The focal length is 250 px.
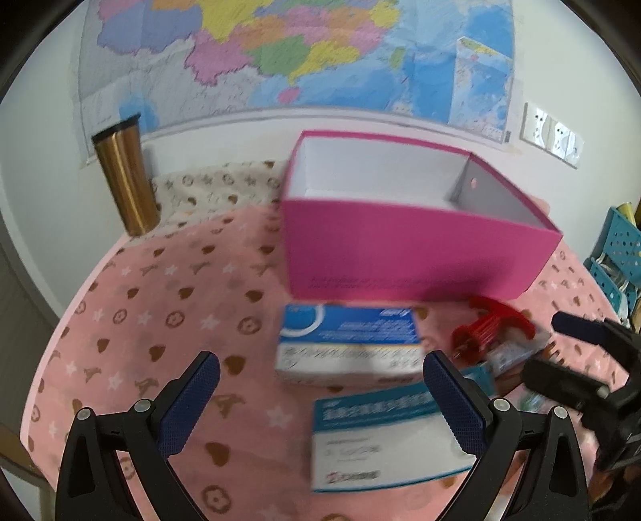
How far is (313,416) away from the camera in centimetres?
14.2

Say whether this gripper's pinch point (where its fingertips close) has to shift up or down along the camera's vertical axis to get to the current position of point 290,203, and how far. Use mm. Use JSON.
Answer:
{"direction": "up", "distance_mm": 88}

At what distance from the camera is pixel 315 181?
1.268 ft

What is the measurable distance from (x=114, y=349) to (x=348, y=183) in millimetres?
402

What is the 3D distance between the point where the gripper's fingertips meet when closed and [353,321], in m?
0.063

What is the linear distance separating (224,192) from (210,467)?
40.3 centimetres

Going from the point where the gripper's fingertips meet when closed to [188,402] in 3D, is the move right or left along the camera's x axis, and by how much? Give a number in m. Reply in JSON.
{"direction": "left", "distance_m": 0.049}

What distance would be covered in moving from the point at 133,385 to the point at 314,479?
0.166 m

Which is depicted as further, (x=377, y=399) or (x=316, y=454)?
(x=377, y=399)

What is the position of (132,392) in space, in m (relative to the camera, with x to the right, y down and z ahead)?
(-0.160, 0.094, 0.148)

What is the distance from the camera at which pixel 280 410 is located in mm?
158

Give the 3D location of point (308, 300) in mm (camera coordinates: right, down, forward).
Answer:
(-12, 18, 235)

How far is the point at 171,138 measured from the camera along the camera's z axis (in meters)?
0.340

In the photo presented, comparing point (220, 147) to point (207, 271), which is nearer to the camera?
point (207, 271)

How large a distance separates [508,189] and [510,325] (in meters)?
0.201

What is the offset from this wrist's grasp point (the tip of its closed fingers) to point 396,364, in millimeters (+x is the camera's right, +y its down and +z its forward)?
(53, 23, 31)

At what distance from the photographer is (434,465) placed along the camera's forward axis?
99 millimetres

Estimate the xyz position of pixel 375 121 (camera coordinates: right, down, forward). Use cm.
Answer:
(8.9, -26.5, 33.8)

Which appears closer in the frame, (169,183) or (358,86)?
(358,86)

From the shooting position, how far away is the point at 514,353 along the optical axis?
0.167 m

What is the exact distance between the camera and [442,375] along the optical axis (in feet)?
0.286

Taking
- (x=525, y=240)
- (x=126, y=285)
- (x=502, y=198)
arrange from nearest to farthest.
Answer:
(x=525, y=240), (x=126, y=285), (x=502, y=198)

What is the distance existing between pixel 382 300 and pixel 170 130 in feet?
1.509

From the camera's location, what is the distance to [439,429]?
0.374 ft

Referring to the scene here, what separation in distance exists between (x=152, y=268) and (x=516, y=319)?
41.4 cm

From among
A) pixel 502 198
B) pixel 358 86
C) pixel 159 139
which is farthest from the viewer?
pixel 159 139

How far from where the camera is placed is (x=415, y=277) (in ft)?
0.694
